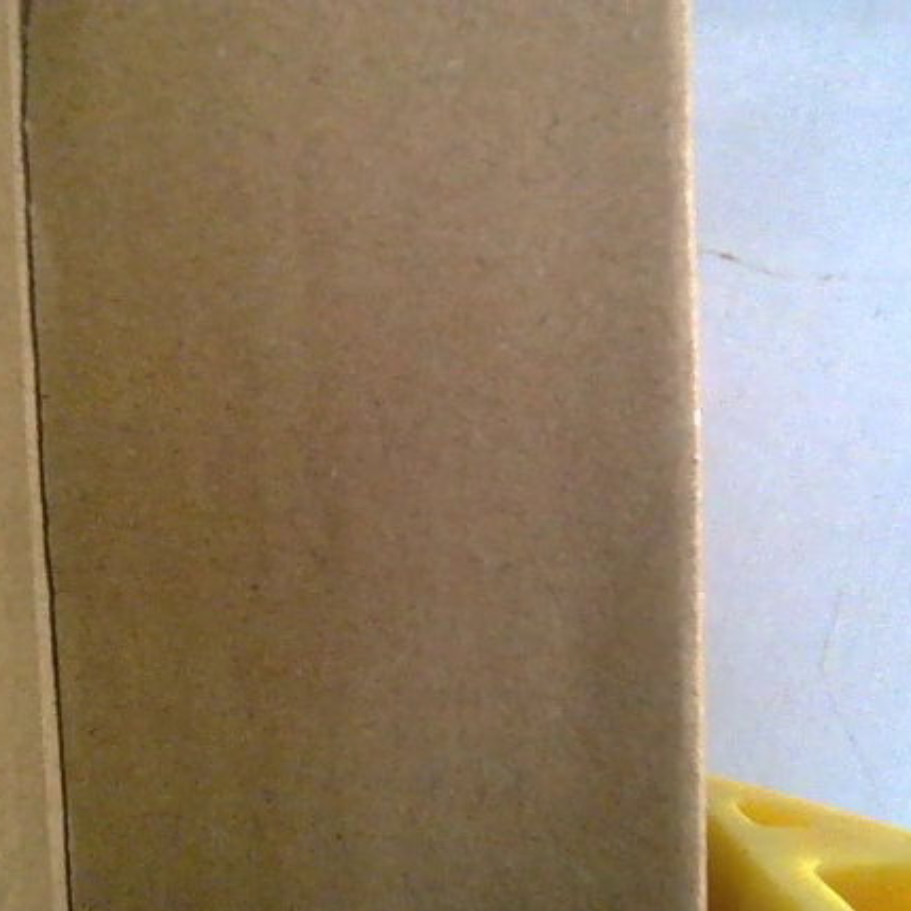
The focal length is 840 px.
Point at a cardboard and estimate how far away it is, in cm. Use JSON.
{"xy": [366, 319], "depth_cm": 6.3}
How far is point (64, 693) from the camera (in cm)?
6.3
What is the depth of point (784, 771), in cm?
20.6
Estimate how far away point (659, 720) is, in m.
0.064
